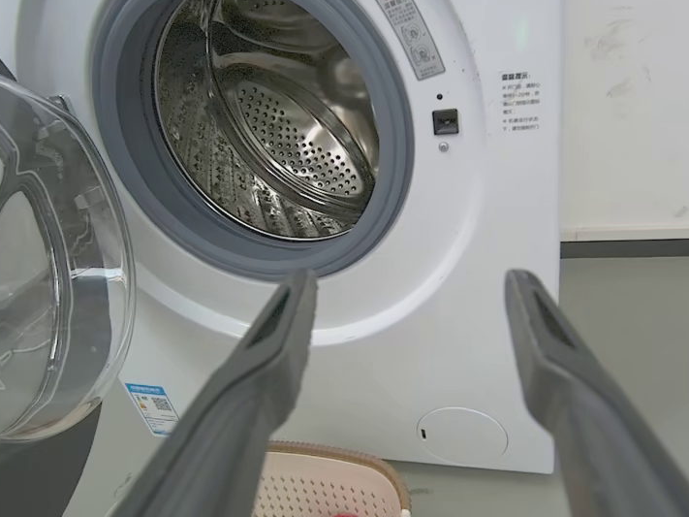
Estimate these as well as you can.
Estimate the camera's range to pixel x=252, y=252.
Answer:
Close to 58.7cm.
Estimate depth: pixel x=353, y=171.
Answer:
Estimated at 87.0cm.
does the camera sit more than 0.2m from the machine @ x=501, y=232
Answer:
Yes.
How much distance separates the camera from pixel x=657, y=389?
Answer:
68.9cm from the camera.
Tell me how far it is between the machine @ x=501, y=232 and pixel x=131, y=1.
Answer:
40.2cm
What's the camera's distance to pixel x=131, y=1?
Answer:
It's about 45.7cm away.
